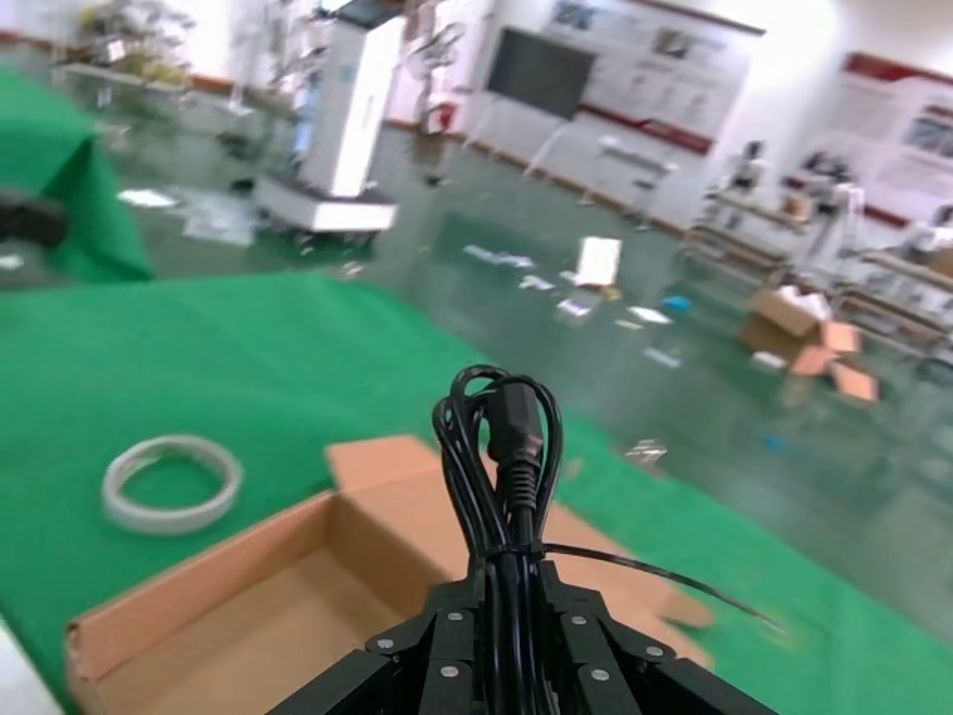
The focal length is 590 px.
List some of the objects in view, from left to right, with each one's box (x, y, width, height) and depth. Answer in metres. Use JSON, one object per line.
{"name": "open cardboard box", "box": [67, 436, 645, 279], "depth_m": 0.363}
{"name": "white tape roll", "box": [101, 435, 142, 100], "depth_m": 0.399}
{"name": "white paper sheet", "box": [119, 189, 58, 20], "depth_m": 2.851}
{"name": "white robot cabinet", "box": [255, 0, 150, 243], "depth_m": 3.085}
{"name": "black display screen", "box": [487, 28, 107, 91], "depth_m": 6.744}
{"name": "white paper sheet", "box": [576, 237, 46, 49], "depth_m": 4.131}
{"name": "white paper sheet", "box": [627, 307, 45, 18], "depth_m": 4.184}
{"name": "blue plastic piece", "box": [661, 295, 31, 16], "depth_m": 4.771}
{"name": "metal cart", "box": [679, 191, 128, 95], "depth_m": 6.301}
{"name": "open cardboard box", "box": [739, 287, 120, 88], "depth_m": 3.802}
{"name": "metal cart", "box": [832, 250, 121, 109], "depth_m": 5.684}

